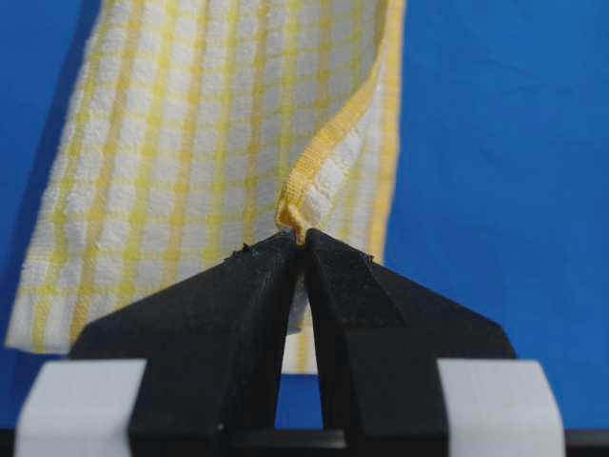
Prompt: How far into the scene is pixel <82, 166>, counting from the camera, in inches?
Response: It's about 8.4 inches away.

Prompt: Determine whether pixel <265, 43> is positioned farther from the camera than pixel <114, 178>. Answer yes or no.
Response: yes

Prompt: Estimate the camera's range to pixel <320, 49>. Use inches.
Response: I'd estimate 10.4 inches.

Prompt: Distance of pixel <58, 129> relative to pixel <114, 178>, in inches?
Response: I'd say 1.5 inches.

